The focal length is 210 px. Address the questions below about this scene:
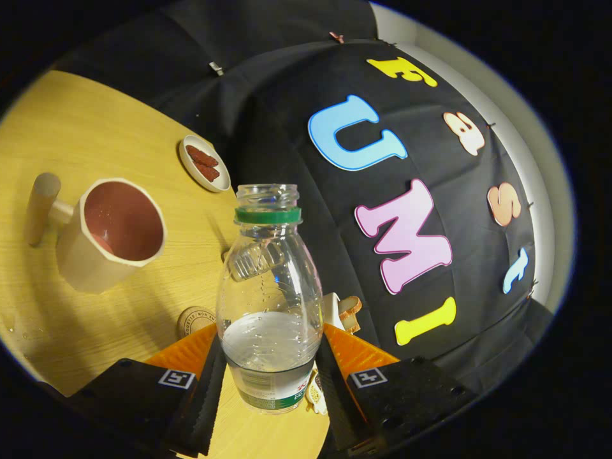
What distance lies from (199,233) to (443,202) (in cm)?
77.6

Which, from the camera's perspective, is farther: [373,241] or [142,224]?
[373,241]

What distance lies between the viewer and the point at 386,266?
2.154 ft

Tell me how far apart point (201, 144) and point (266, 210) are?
0.664 m

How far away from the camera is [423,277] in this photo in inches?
25.59

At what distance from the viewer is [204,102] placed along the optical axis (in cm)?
68.6

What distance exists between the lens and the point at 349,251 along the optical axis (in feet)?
2.186

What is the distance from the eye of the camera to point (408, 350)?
0.670m

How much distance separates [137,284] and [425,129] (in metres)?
0.986

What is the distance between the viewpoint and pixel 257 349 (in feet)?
0.303

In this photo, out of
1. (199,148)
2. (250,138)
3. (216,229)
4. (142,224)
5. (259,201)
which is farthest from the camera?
(250,138)

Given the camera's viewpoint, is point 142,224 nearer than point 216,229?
Yes

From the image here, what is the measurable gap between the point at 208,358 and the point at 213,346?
1.5 centimetres

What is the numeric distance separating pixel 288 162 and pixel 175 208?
0.437 meters

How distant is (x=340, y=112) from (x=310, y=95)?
15.4cm

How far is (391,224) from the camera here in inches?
25.69

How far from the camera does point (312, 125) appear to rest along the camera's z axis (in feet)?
2.186

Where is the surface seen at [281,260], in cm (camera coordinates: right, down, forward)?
(-1.1, 1.6, 9.5)

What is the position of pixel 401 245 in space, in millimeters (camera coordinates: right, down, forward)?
(322, 58, 649)

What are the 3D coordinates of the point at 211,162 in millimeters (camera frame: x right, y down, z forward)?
(-288, -248, 576)

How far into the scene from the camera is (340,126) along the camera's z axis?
0.657m

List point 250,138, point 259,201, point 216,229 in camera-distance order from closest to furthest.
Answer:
1. point 259,201
2. point 216,229
3. point 250,138

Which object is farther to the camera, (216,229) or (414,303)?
(414,303)
